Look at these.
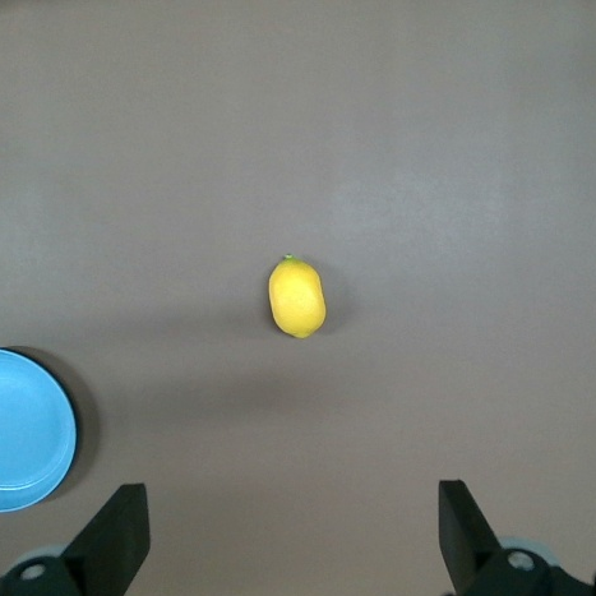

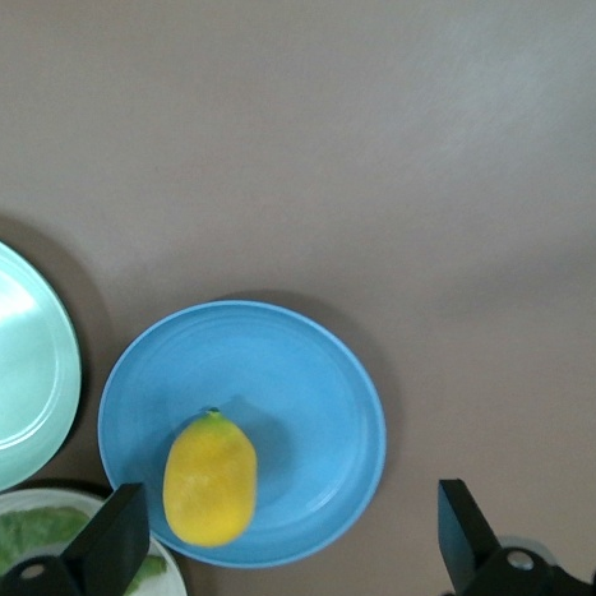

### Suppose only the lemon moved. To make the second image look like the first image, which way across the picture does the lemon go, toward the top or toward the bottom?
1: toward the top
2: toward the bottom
1: toward the top

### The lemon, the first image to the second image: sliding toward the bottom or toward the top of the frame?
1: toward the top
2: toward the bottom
2: toward the bottom

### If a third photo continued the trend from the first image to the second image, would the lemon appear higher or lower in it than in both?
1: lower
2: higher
1: lower

